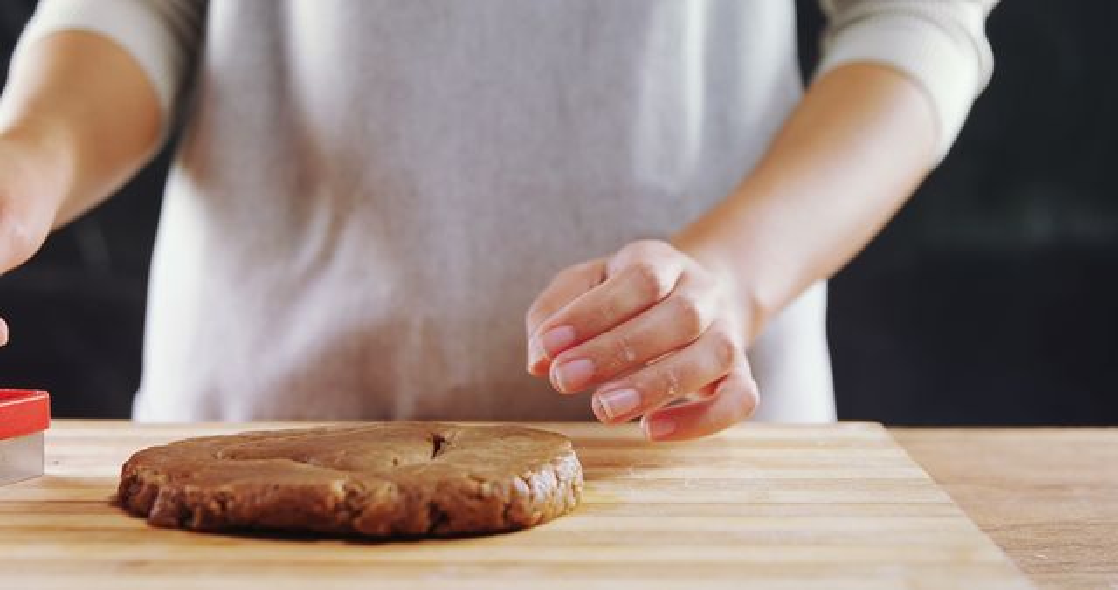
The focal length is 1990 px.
Q: How far is it from the dough at <357, 479> over to the point at <463, 374>? Give it in cm.
A: 31.9 cm
Q: How far is it from the point at <823, 238> over to the point at <186, 30>? Give it in cm.
A: 41.1 cm
Q: Work out how far the dough is from the camera's viewpoint. Give it in cm.
A: 81.1 cm
Q: What's the depth of the point at <186, 30> in this frame? Give it in cm.
A: 120.7 cm
Q: depth from camera for the point at <283, 494>
Give it in cm.
A: 80.0 cm
Q: Compute the depth of the point at <823, 238> in camera coordinates. Give it in cm.
A: 108.5 cm
